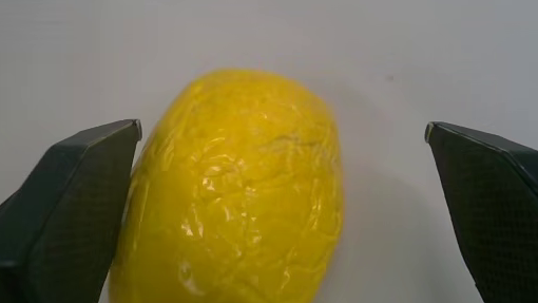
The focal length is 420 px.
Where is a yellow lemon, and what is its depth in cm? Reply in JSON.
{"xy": [229, 235], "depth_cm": 7.2}
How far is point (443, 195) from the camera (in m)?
0.10
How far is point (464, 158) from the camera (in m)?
0.08
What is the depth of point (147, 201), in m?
0.08
